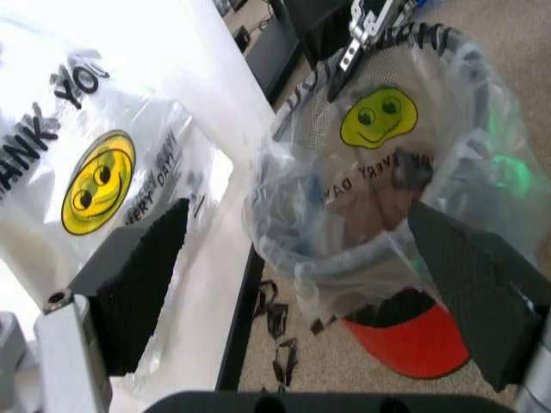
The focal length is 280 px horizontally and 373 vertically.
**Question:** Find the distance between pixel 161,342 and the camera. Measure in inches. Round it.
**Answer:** 17 in.

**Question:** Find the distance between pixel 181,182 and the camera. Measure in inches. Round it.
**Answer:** 18 in.

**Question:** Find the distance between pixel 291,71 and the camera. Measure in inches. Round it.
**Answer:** 45 in.

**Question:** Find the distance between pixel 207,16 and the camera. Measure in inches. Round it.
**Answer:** 27 in.

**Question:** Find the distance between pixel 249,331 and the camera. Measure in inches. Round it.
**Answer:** 23 in.

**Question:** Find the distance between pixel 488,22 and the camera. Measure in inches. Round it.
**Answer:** 25 in.

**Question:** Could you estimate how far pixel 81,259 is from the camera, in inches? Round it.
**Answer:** 14 in.

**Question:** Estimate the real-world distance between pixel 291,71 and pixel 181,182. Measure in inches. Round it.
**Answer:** 31 in.

